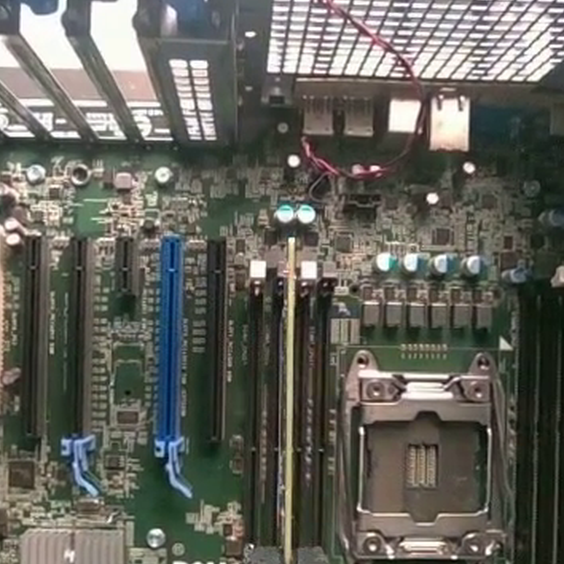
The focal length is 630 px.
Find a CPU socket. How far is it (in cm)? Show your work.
Pixel: (418, 464)
Opposite edges: (421, 373), (421, 560)
Size in pixels = 560 - 373 = 187 px
Physical size ≈ 8.5 cm
Depth = focal length × physical size / size in pixels = 630 × 8.5 / 187 = 28.6 cm
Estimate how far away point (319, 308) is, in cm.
28.7
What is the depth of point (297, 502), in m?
0.286
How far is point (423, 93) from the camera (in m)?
0.262
